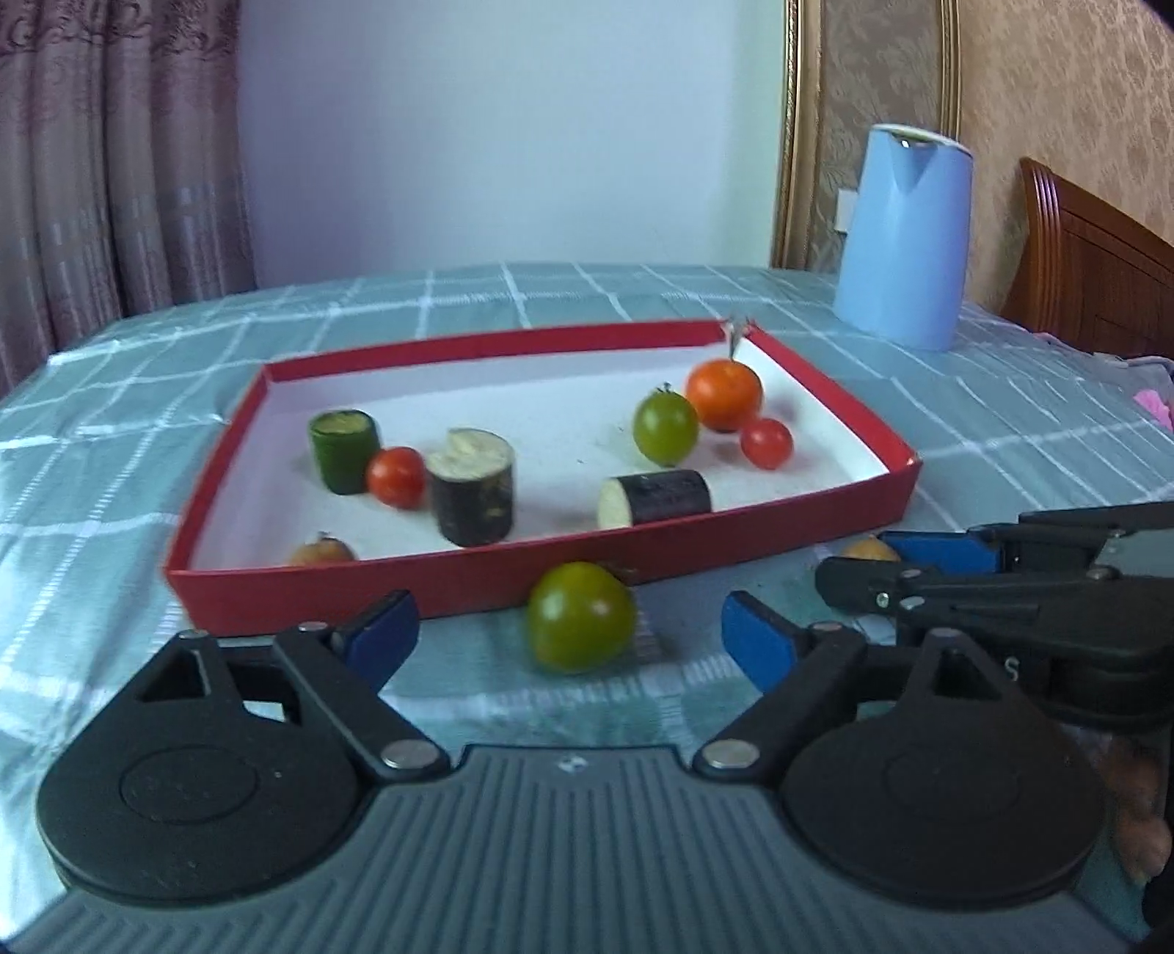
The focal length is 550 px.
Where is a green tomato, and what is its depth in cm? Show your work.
Position in the image: (580, 616)
Opposite edges: (576, 561), (587, 671)
Span in the image = √((587 - 576)² + (671 - 561)²) = 111 px
True span ≈ 3.4 cm
Depth = focal length × true span / span in the image = 550 × 3.4 / 111 = 16.8 cm
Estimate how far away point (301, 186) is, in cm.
104.7
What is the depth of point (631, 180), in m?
1.03
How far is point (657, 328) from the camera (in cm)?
35.5
